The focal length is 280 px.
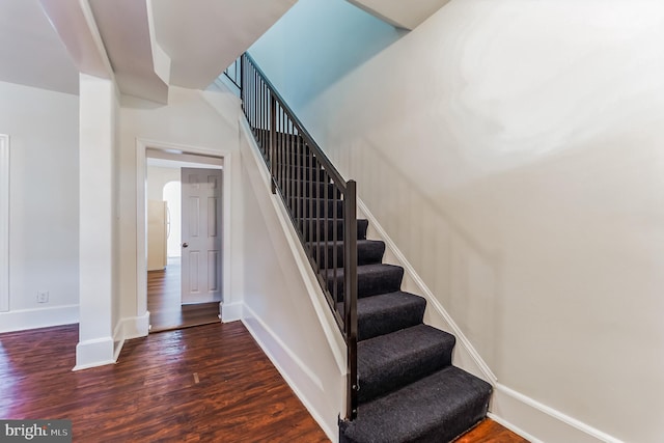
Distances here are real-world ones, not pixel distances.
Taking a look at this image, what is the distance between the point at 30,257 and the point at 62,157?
117 centimetres

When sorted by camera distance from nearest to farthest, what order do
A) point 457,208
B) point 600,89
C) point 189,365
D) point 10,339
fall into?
point 600,89
point 457,208
point 189,365
point 10,339

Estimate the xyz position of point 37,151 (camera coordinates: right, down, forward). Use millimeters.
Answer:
(-3267, -772, 3123)

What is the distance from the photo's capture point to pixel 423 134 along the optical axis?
2227 mm

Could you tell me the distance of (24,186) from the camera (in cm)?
307

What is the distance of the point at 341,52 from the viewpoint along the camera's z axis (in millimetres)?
3100

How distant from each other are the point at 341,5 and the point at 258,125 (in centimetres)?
160

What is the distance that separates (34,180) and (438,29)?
14.2ft

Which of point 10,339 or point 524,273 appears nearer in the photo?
point 524,273

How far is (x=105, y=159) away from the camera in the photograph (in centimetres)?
236

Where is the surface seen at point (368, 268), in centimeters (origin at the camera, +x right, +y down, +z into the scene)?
(31, 39, 236)

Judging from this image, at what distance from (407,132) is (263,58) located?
3461 millimetres

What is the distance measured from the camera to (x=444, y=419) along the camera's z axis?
4.98 ft

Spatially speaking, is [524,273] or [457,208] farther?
[457,208]

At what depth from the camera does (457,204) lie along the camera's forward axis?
78.9 inches

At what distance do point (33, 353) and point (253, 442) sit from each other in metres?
2.45

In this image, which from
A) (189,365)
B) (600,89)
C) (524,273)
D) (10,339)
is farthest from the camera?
(10,339)

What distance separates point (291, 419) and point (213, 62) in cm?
301

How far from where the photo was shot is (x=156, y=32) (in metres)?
2.18

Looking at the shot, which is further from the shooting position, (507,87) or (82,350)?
(82,350)

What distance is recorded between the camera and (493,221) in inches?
70.9

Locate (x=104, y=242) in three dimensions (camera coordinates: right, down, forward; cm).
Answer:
(-191, 17, 236)

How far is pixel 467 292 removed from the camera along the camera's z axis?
76.3 inches
